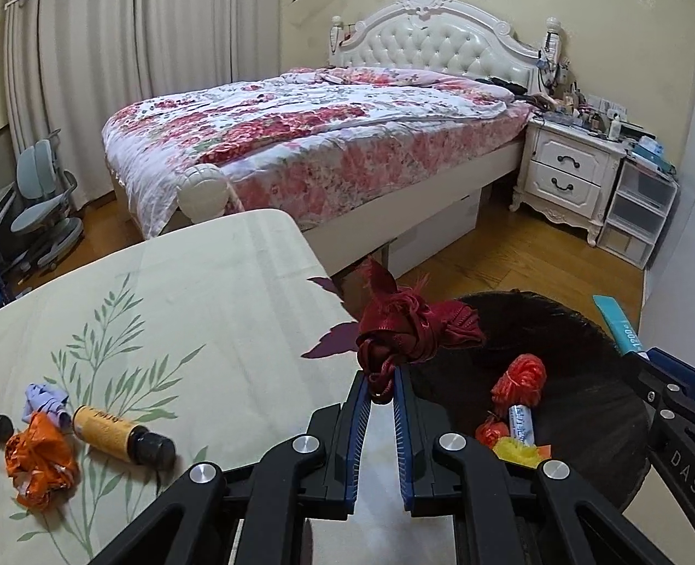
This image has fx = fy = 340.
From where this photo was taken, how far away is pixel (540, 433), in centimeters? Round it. approximately 30 cm
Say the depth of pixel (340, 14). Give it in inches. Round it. approximately 89 in
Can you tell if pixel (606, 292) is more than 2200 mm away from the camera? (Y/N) N
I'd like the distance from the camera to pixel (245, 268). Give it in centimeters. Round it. approximately 28 cm
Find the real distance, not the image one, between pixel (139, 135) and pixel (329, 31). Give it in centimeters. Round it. approximately 237 cm
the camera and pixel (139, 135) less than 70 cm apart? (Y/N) N
